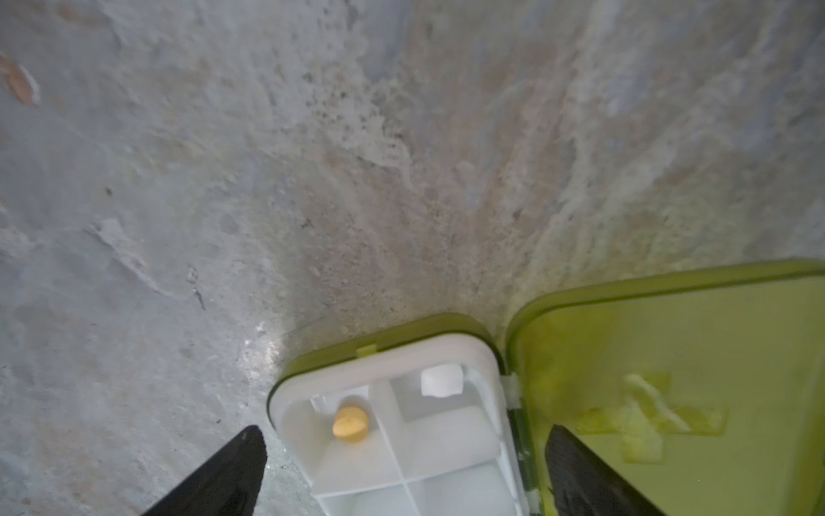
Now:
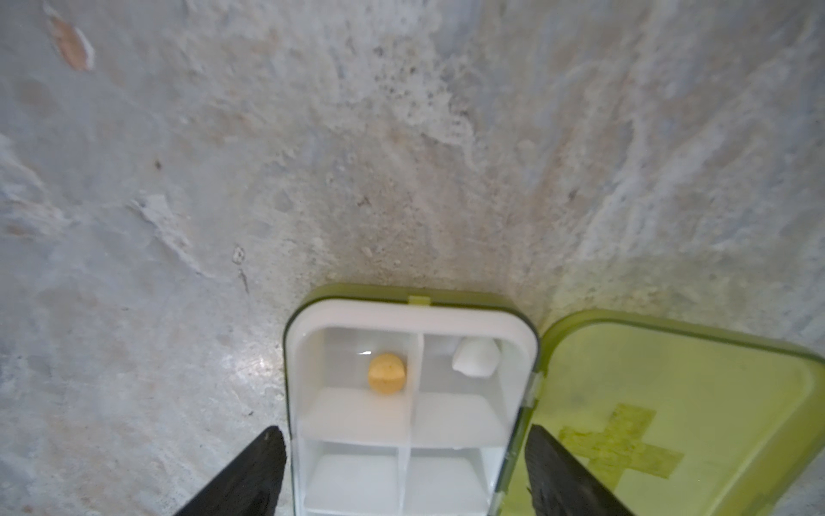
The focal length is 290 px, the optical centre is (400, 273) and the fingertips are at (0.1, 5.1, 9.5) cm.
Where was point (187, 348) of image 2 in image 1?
[154, 360]
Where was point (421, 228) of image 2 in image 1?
[365, 249]
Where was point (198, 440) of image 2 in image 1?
[172, 444]
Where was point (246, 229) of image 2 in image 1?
[197, 250]
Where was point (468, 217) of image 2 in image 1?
[411, 238]
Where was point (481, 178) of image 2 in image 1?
[422, 199]
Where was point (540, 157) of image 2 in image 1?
[480, 178]
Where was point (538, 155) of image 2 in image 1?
[478, 176]
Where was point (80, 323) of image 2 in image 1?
[54, 337]
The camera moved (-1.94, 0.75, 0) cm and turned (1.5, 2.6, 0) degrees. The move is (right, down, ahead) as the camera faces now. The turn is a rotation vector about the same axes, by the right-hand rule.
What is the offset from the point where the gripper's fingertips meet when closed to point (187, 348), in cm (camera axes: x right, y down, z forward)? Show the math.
In image 1: (154, 360)
Lens distortion: small
With the camera's turn undone = (154, 360) rotated by (-1.5, -2.6, 0) degrees = (128, 372)
Shift in x = 128 - 187 = -59 px
Pixels from centre = 128 - 400 = -272 px
Depth = (focal length · move right - pixels from centre · move ahead) / shift = (290 · (-1.94) - (-272) · 0) / (-59) = (-562.6 - 0) / (-59) = -562.6 / (-59) = 9.5 cm
Right of the camera ≈ -7.0 cm
Down from the camera ≈ 2.3 cm
From the fingertips = (right, down, depth) - fingertips = (-7.0, 2.3, 9.5) - (0.1, 5.1, 9.5) = (-7.1, -2.8, 0.0) cm
Between the fingers? no
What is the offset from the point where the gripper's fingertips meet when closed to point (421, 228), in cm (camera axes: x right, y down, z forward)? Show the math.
In image 1: (365, 249)
Lens distortion: small
With the camera's turn undone = (365, 249) rotated by (-1.5, -2.6, 0) degrees = (352, 256)
Shift in x = 352 - 421 = -69 px
Pixels from centre = 352 - 400 = -48 px
Depth = (focal length · move right - pixels from centre · move ahead) / shift = (290 · (-1.94) - (-48) · 0) / (-69) = (-562.6 - 0) / (-69) = -562.6 / (-69) = 8.2 cm
Right of the camera = (x - centre x) · depth / focal length = (421 - 400) · 8.2 / 290 = 0.6 cm
Down from the camera = (y - centre y) · depth / focal length = (228 - 273) · 8.2 / 290 = -1.3 cm
From the fingertips = (right, down, depth) - fingertips = (0.6, -1.3, 8.2) - (0.1, 5.1, 9.5) = (0.5, -6.4, -1.3) cm
Between the fingers? no
